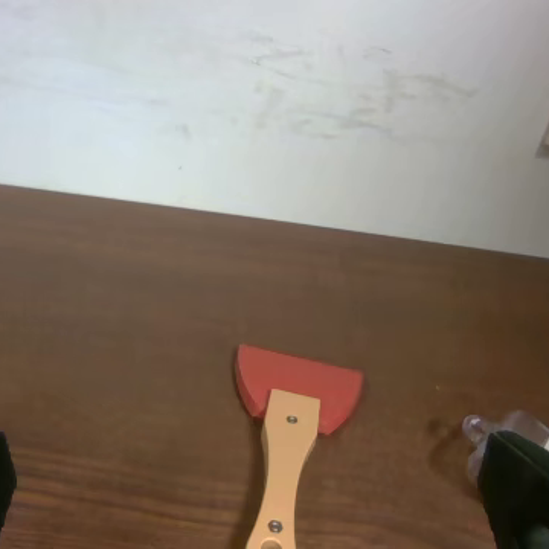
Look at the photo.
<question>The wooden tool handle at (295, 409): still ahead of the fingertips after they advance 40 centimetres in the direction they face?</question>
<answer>no</answer>
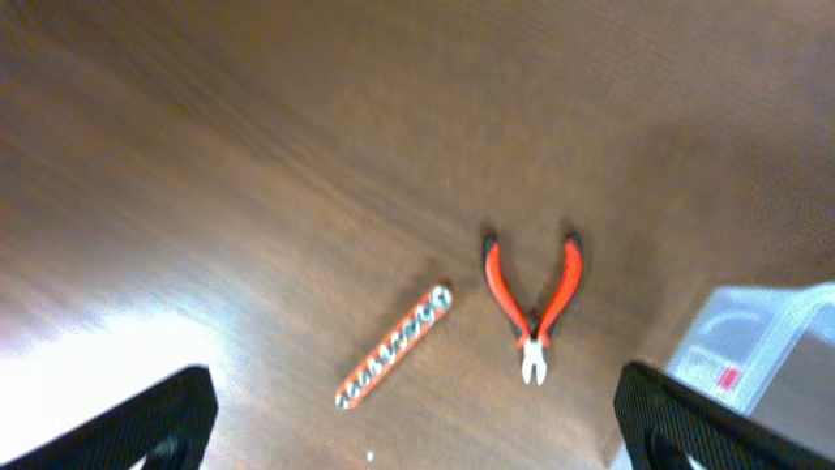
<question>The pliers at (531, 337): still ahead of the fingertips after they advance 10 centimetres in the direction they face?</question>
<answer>yes</answer>
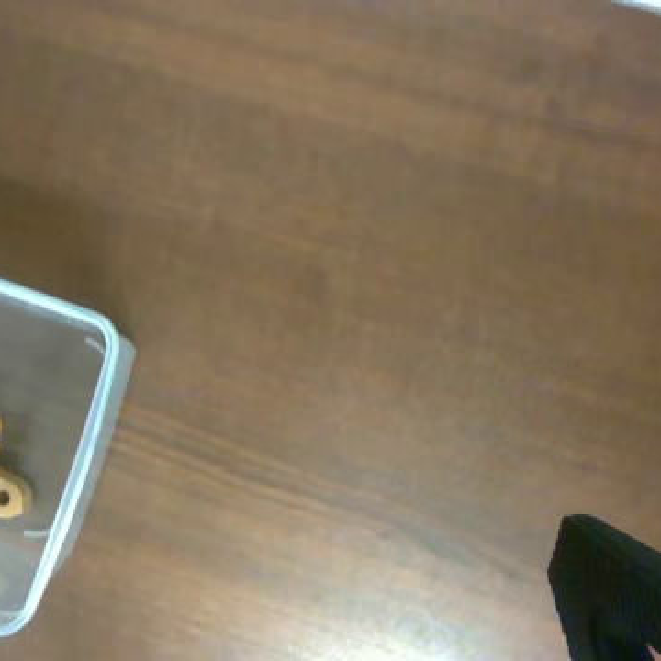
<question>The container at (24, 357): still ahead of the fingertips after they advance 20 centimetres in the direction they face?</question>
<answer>yes</answer>
